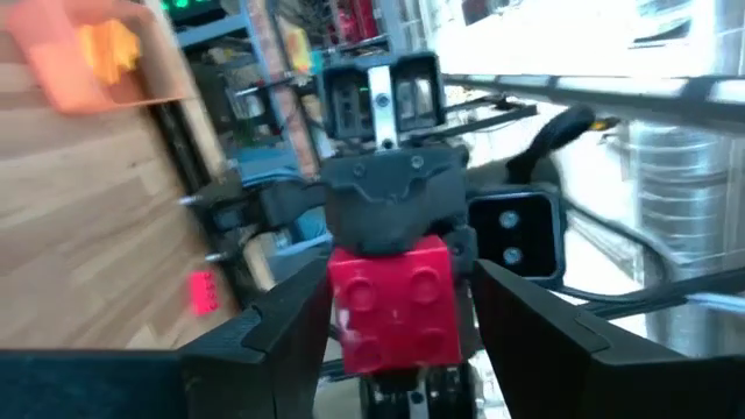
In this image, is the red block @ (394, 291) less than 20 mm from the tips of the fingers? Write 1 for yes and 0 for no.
1

